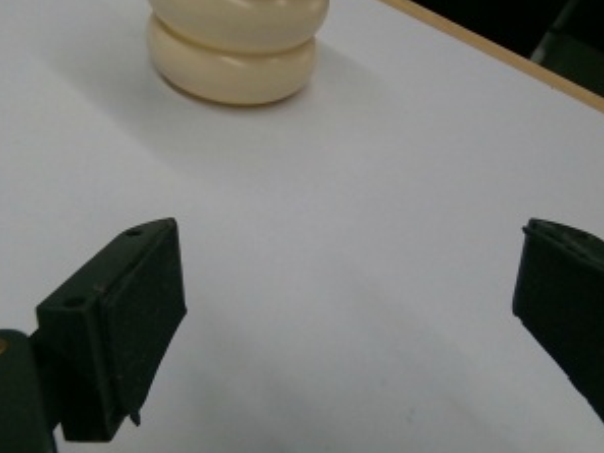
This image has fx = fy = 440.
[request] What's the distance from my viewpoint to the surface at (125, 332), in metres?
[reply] Estimated at 0.072 metres.
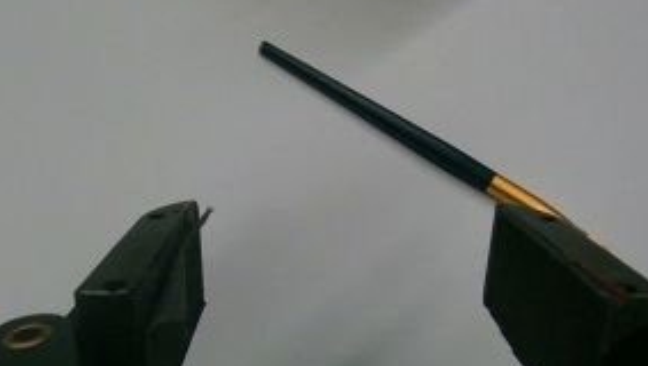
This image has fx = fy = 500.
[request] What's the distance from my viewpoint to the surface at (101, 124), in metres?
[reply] Estimated at 0.193 metres.
